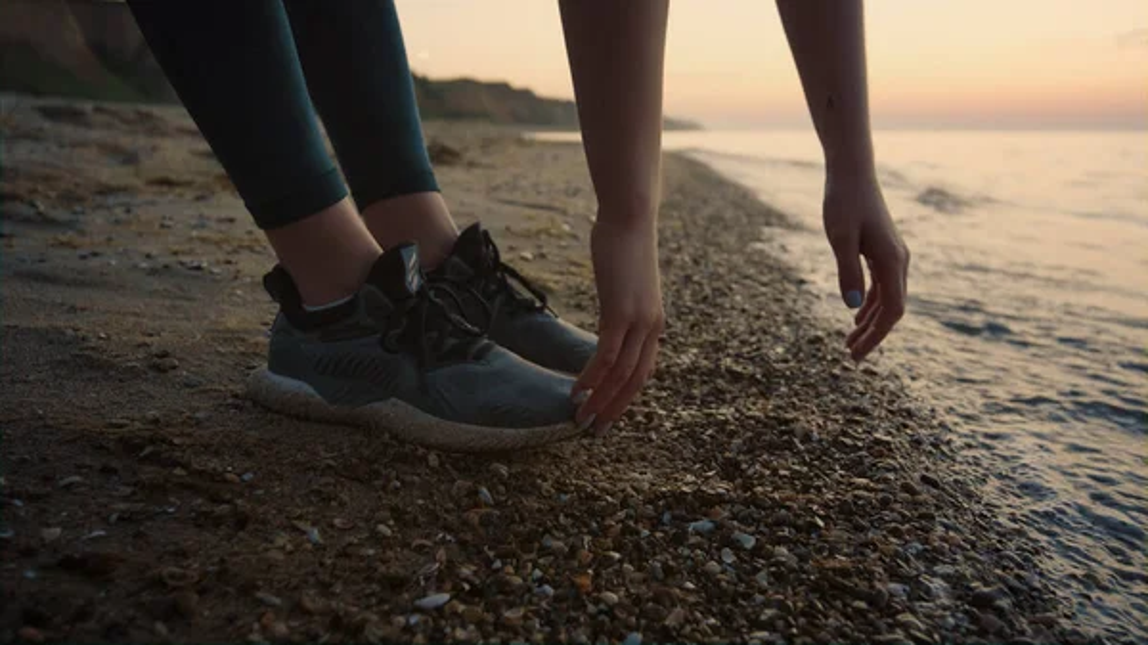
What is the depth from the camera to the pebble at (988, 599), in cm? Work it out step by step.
Opposite edges: (970, 598), (1006, 598)
Real span across the view ≈ 2.0 cm
Span in the image = 1006 - 970 = 36 px
Focal length ≈ 950 px
Distance from the camera = focal length · real span / span in the image = 950 · 2.0 / 36 = 52.8 cm
